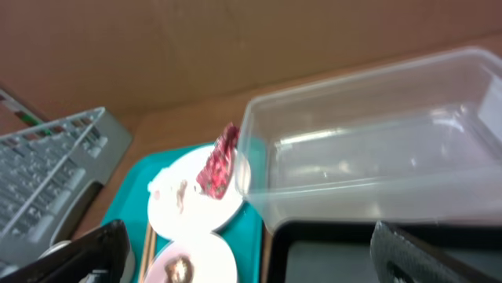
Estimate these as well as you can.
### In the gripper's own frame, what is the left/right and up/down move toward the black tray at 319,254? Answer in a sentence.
Correction is 84 mm right and 180 mm down.

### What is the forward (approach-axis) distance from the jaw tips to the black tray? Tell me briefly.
Something like 150 mm.

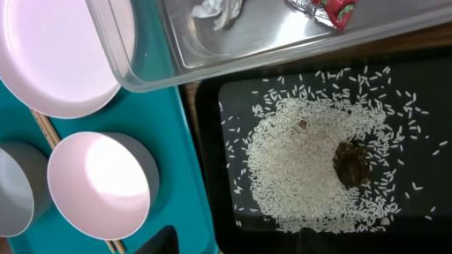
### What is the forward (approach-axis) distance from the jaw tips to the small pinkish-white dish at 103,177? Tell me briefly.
Something like 215 mm.

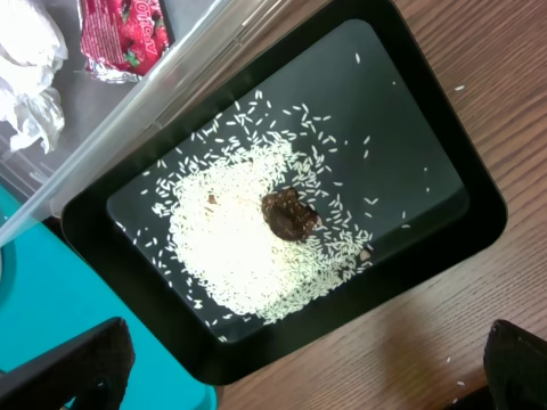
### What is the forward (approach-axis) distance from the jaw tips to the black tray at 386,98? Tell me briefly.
Something like 196 mm.

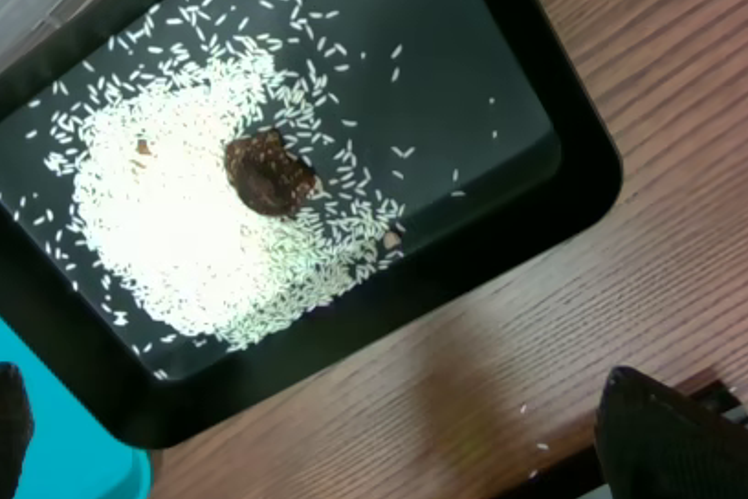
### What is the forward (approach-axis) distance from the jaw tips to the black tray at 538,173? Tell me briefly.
Something like 187 mm.

